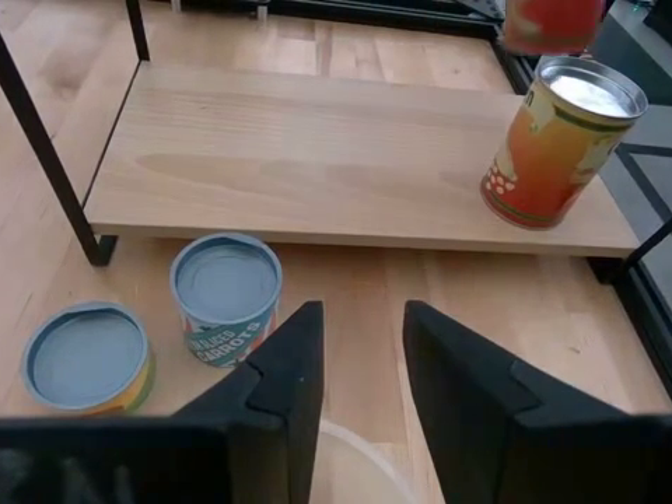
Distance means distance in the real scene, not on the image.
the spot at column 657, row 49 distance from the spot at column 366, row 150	3.577 meters
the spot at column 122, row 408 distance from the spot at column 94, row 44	0.425 meters
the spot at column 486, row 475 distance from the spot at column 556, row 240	0.313 meters
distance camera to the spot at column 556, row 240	0.343 meters
